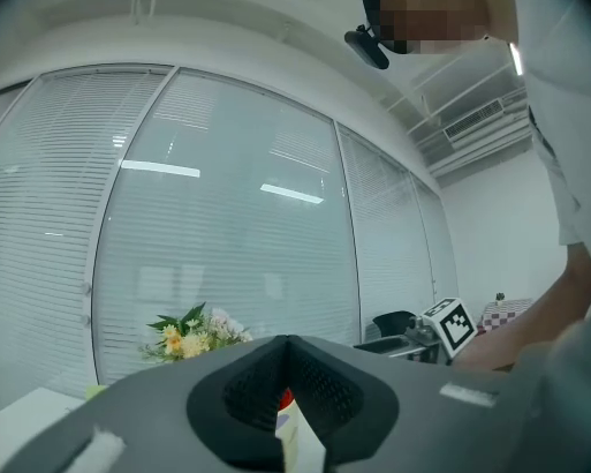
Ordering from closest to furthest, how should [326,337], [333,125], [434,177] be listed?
[326,337] → [333,125] → [434,177]

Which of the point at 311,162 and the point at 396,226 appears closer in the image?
the point at 311,162

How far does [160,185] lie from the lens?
1.716 feet

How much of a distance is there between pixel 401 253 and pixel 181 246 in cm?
129.9

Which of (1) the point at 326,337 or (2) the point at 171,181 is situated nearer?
(2) the point at 171,181

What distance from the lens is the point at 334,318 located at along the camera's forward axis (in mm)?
730

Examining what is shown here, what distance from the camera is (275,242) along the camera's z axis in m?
0.695

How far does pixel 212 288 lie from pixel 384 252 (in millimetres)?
974

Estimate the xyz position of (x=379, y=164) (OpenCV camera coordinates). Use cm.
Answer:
(70.6, -61.4, 134.5)

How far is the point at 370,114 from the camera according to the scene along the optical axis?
1.636m

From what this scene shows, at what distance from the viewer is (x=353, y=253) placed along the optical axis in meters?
0.882

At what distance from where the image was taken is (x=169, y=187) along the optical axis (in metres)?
0.539

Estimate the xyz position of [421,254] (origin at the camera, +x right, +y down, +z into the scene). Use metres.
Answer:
(1.082, 0.138, 1.309)

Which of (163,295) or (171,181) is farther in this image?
(171,181)

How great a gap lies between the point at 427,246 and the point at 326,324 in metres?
1.385

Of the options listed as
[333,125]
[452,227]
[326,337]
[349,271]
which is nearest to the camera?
[326,337]

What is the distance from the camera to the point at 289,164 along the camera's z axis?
84.1 centimetres

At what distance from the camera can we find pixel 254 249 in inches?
25.26

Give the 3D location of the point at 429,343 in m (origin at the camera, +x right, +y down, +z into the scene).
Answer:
(0.203, 0.156, 0.196)

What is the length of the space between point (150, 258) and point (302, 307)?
0.585 m

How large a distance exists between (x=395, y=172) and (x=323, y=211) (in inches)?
44.27

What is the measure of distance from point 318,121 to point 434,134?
7.527 ft

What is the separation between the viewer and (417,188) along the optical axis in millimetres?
1685
